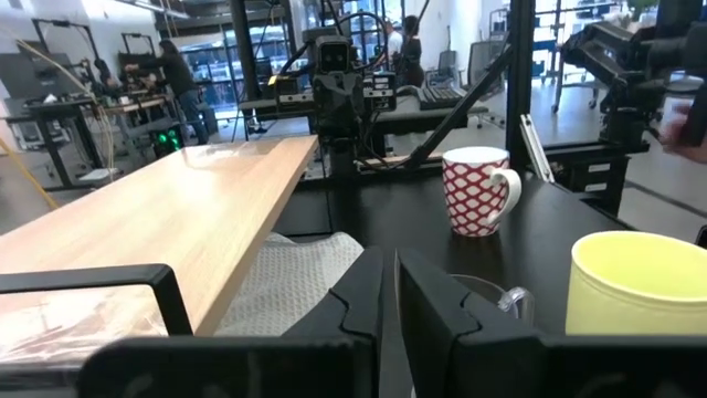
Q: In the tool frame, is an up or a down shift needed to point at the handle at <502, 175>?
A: down
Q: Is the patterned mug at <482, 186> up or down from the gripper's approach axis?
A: down
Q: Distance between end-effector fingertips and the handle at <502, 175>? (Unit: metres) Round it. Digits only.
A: 0.35
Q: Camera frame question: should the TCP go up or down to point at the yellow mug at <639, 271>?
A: down
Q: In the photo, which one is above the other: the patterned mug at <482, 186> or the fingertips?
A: the patterned mug at <482, 186>
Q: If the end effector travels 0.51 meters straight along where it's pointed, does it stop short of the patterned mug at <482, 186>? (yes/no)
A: no
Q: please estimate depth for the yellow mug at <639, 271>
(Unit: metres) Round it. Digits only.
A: 0.27
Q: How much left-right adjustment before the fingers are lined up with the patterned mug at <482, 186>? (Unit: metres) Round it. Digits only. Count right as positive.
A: +0.14
